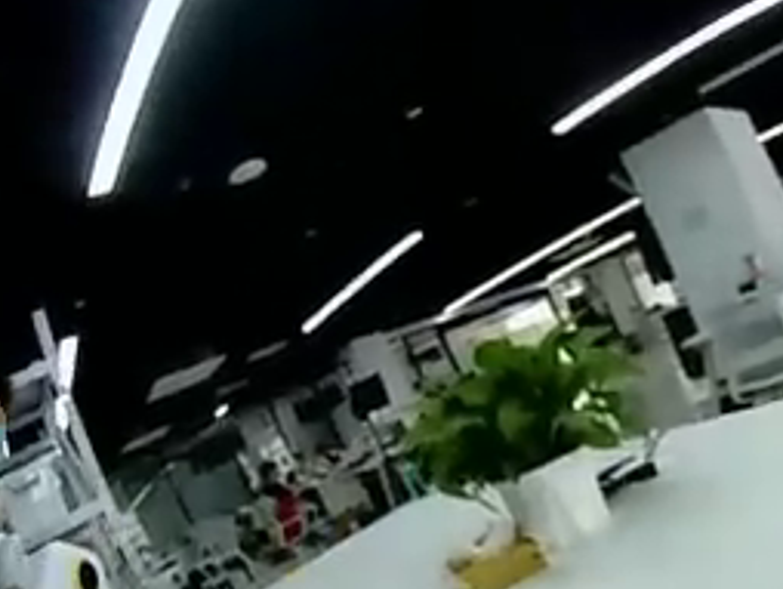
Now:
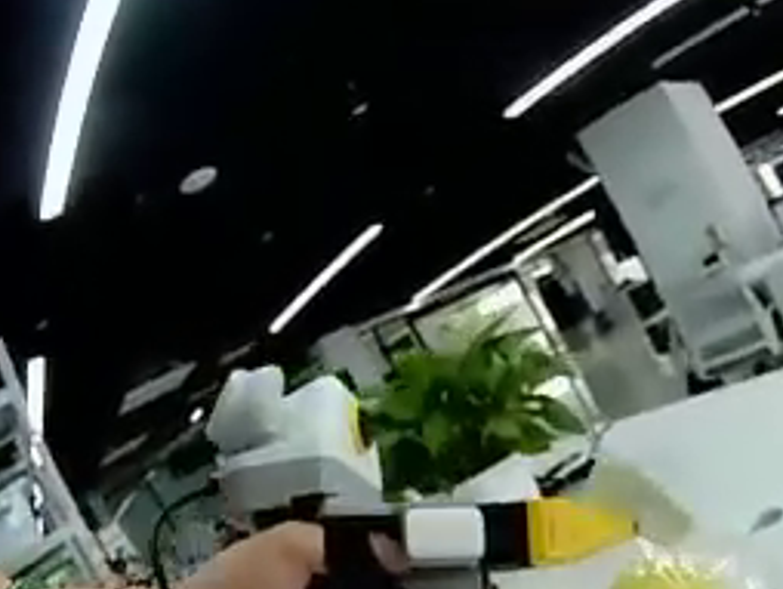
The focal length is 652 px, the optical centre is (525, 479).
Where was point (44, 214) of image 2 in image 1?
[92, 192]
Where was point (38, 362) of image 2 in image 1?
[72, 341]
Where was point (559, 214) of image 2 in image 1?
[596, 234]
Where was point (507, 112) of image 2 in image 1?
[554, 128]
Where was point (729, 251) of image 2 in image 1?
[765, 280]
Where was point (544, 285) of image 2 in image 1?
[575, 305]
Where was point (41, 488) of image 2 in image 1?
[69, 464]
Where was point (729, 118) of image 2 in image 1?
[771, 148]
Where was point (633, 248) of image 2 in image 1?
[670, 272]
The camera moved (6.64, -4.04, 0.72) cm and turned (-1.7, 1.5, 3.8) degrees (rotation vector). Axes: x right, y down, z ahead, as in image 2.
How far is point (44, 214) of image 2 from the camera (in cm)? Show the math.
In image 1: (92, 192)
Lens distortion: too large to triangulate
Depth ~ 213.1 cm
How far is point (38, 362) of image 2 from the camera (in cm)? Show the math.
In image 1: (72, 341)
Lens distortion: too large to triangulate
Depth ~ 367.7 cm
